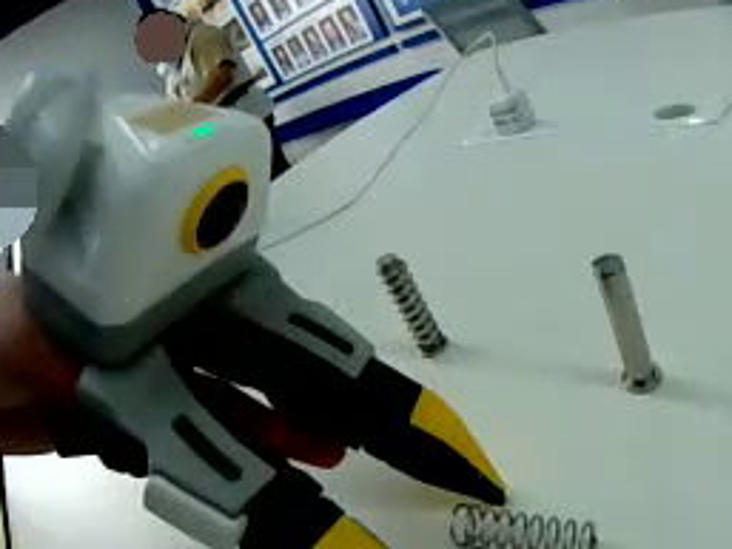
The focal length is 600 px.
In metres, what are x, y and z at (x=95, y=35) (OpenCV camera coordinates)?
(-2.226, -2.020, 4.254)

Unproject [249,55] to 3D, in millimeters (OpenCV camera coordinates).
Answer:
(-834, -1522, 3889)

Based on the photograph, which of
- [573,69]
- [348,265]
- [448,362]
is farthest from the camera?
[573,69]

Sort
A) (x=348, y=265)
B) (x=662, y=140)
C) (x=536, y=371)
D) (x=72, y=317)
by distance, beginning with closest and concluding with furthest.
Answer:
1. (x=72, y=317)
2. (x=536, y=371)
3. (x=662, y=140)
4. (x=348, y=265)

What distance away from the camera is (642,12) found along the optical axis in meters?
1.98

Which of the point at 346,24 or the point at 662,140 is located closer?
the point at 662,140

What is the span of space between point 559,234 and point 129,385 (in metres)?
0.27

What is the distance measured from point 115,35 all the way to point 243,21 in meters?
1.43

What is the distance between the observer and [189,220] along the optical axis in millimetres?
156

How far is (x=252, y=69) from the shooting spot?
3.96 m

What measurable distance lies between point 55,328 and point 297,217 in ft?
1.76

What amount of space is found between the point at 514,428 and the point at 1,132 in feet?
0.70

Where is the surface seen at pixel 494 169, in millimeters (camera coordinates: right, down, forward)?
(108, -95, 514)

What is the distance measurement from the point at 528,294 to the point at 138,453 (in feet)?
0.72

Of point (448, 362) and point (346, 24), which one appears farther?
point (346, 24)

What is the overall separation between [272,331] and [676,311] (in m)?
0.17

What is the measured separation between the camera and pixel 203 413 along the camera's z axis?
0.567 ft

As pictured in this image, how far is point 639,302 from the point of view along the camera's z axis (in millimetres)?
262

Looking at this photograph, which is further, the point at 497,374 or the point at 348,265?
the point at 348,265

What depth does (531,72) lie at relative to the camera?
831mm

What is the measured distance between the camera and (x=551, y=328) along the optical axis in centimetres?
27.8

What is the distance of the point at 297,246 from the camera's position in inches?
23.54

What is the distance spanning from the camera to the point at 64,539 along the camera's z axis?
1.185 ft
